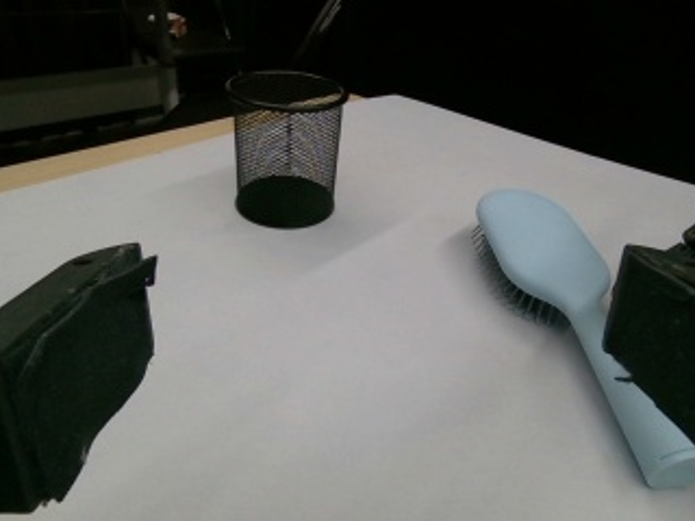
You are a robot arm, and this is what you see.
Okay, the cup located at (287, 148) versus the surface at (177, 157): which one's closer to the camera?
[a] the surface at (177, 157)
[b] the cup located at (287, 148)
[b]
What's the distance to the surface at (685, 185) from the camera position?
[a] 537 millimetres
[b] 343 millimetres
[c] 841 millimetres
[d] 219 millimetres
[a]
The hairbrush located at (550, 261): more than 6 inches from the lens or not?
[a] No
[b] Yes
[b]
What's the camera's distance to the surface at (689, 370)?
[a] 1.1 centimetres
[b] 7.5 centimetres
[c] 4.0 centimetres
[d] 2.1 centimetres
[b]
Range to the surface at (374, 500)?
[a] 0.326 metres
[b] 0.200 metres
[b]
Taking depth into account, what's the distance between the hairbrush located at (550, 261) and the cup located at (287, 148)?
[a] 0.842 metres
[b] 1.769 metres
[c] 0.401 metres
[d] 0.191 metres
[d]
